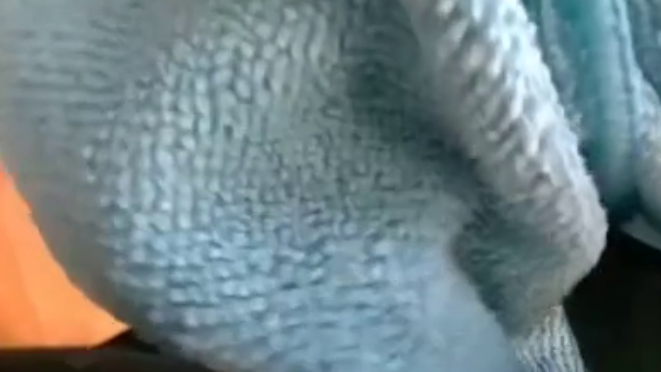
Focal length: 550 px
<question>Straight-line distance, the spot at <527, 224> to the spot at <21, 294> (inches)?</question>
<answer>8.3</answer>
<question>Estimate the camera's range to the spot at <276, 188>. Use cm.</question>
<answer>7.7</answer>
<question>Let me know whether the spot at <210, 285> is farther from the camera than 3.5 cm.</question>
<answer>Yes.</answer>
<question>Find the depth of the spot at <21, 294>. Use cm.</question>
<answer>22.6</answer>
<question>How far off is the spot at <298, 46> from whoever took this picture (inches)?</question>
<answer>3.0</answer>
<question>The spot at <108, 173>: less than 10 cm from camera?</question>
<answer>Yes.</answer>
